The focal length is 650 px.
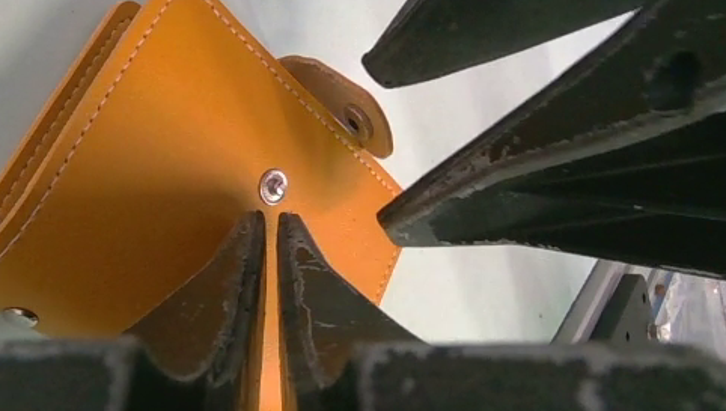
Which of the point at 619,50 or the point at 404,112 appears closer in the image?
the point at 619,50

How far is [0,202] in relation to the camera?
0.391 ft

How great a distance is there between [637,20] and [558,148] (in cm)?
2.4

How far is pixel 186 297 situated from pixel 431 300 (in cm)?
16.6

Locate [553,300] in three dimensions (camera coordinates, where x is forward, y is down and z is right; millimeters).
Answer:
(339, 46, 92)

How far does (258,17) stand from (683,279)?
435 millimetres

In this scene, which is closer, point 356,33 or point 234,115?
point 234,115

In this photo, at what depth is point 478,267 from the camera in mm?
279

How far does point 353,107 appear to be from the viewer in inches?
6.42

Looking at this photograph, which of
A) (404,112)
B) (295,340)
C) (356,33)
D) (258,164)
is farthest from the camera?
(404,112)

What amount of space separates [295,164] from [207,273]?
2.25 inches

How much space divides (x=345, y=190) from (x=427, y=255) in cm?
8.6

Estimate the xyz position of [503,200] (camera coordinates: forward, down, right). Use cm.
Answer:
(13.7, -0.1, 2.8)

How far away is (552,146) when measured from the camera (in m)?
0.113

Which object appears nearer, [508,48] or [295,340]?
[295,340]

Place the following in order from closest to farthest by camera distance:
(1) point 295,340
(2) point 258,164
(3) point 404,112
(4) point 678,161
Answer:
(1) point 295,340, (4) point 678,161, (2) point 258,164, (3) point 404,112

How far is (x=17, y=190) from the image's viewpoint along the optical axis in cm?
11.8

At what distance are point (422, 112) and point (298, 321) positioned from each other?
0.175 m

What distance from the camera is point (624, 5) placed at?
0.522ft

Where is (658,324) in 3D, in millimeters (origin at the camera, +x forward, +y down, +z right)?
(448, 75, 186)

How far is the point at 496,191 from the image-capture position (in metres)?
0.134

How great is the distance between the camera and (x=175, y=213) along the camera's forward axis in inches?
5.22

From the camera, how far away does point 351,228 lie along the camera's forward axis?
6.84 inches
